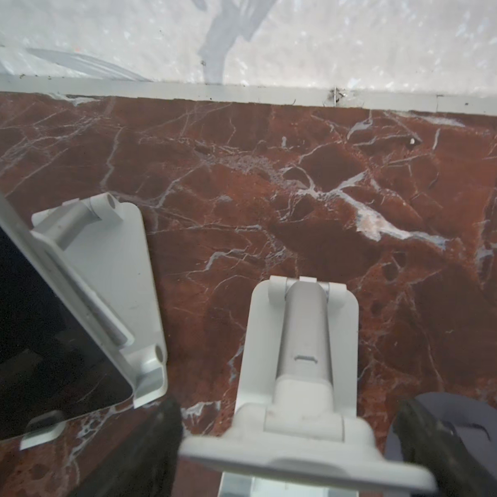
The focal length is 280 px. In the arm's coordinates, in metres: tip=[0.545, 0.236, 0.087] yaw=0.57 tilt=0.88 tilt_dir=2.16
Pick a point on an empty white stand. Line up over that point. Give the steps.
Empty white stand: at (303, 335)
Spot straight below the gripper: (282, 410)
Gap right in the picture: about 0.010 m
Gap up in the picture: about 0.026 m
Picture right, in the arm's axes = (cos(yaw), sin(yaw)) = (cos(0.57), sin(0.57)) = (0.842, 0.540)
Picture up, in the arm's axes = (-sin(yaw), cos(yaw)) = (-0.540, 0.842)
Move = gap right * picture right + gap up * picture up = 0.010 * (0.842, 0.540) + 0.026 * (-0.540, 0.842) = (-0.006, 0.027) m
Goal = tip + move = (0.545, 0.236) + (-0.006, 0.027) = (0.539, 0.263) m
Distance to move = sqrt((-0.006)^2 + 0.027^2) = 0.028 m
Lined up before the move (within 0.02 m)? 0.028 >= 0.02, so no
